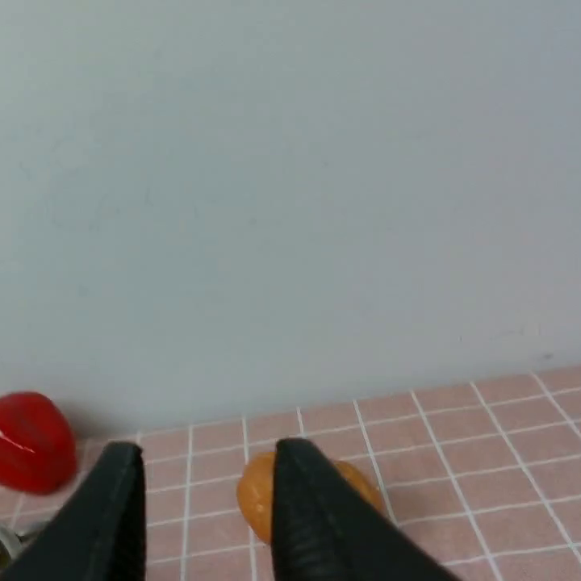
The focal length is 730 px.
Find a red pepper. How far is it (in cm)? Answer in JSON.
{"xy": [24, 442], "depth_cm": 55.0}
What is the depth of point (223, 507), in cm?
50.8
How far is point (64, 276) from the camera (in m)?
0.566
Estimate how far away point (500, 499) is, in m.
0.440
